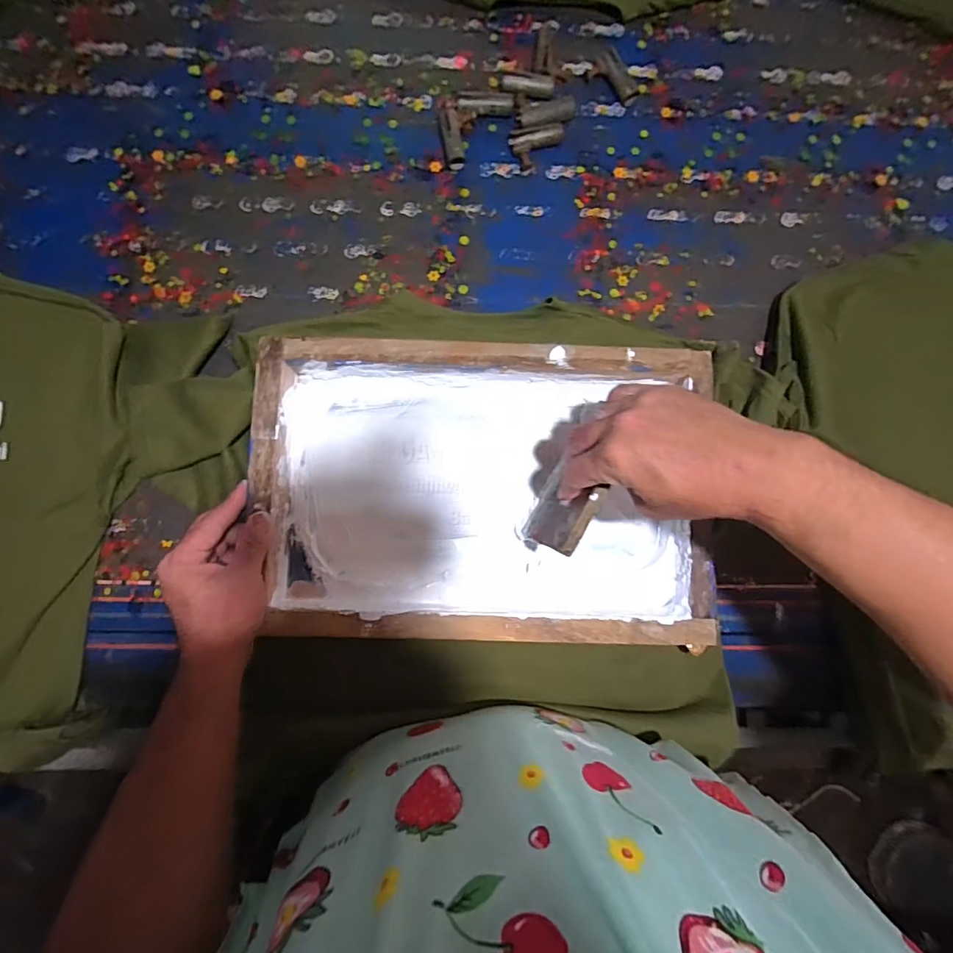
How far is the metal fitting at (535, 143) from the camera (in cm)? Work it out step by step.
Edge pixels: (509, 146), (564, 133)
True size ≈ 6.3 cm
Size in pixels = √((564 − 509)² + (146 − 133)²) = 57 px
Focal length ≈ 470 px
Depth = focal length × true size / size in pixels = 470 × 6.3 / 57 = 51.9 cm
